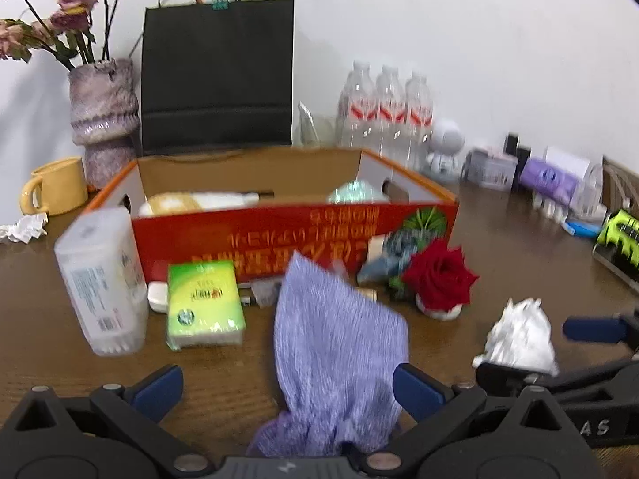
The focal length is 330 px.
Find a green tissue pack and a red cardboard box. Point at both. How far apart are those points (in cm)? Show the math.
Green tissue pack: at (205, 313), depth ≈ 20.5 cm
Red cardboard box: at (291, 219), depth ≈ 24.5 cm
Gap in the image plane ≈ 8.7 cm
Depth gap = 24.5 − 20.5 = 4.0 cm
Total distance = √(gap in the image plane² + depth gap²) = √(8.7² + 4.0²) = 9.6 cm
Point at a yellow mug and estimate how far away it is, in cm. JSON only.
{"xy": [58, 183], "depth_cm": 40.5}
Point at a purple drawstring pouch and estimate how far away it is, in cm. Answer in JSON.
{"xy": [318, 315], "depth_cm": 19.8}
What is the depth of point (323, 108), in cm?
59.4
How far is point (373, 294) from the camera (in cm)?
24.6
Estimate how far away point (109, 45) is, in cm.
45.1
